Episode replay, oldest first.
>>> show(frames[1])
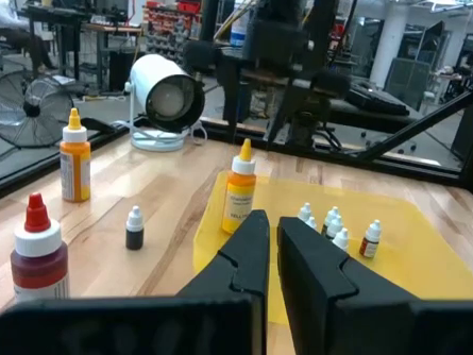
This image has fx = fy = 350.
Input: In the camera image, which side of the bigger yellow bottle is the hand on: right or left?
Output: right
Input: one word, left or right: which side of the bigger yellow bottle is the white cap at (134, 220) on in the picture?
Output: left
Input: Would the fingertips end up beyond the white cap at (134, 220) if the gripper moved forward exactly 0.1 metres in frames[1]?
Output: no
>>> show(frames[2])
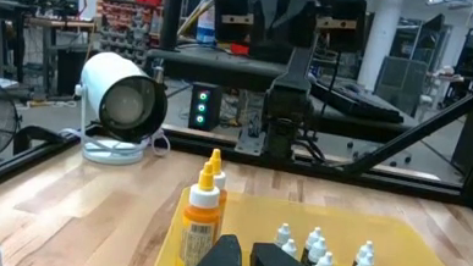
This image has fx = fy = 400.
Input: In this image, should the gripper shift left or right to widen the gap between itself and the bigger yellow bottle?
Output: right
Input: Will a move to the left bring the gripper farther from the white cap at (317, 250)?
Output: yes
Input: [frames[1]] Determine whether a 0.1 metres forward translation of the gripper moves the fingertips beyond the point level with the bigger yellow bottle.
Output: no
